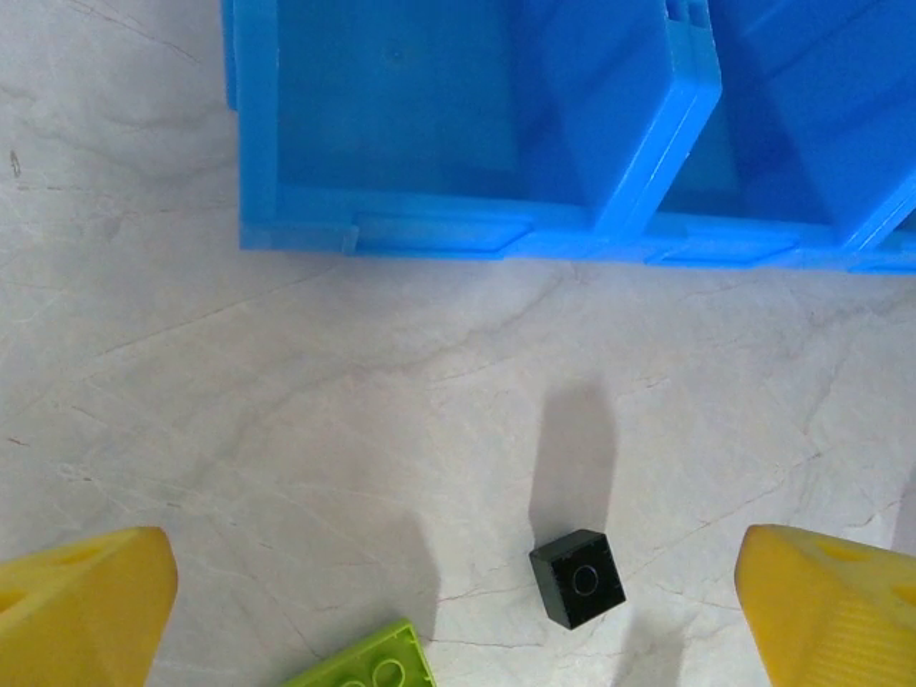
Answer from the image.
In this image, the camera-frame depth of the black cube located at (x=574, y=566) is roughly 25cm.
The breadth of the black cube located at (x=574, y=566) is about 4cm.
